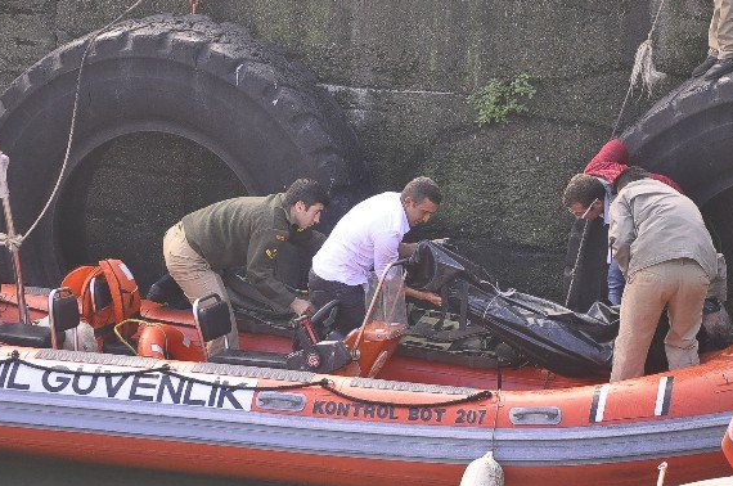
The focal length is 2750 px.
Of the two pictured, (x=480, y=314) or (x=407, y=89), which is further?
(x=407, y=89)

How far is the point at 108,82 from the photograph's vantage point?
19.0 meters

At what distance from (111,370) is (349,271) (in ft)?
5.74

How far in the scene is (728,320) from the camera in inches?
621

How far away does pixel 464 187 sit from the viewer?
18.8 m

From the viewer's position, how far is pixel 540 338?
15.4 meters

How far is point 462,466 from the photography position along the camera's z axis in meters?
14.3

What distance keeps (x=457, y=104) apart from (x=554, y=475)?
16.3 feet

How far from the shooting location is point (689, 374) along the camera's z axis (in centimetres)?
1442

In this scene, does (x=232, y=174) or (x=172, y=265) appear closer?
(x=172, y=265)

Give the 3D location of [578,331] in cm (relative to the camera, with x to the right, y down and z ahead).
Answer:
(121, 50, 1565)

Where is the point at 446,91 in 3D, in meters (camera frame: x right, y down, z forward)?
(0.55, -1.03, 18.66)

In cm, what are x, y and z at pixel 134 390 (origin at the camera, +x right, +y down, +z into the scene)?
(-127, 81, 1505)

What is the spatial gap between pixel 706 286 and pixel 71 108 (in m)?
6.07

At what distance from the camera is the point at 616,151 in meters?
16.7

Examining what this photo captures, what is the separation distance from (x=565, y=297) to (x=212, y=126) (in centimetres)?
269

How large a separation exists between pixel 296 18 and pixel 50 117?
1871 millimetres

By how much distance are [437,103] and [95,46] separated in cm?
239

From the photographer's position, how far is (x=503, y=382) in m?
15.9

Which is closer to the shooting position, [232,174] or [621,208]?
[621,208]

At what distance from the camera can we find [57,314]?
630 inches
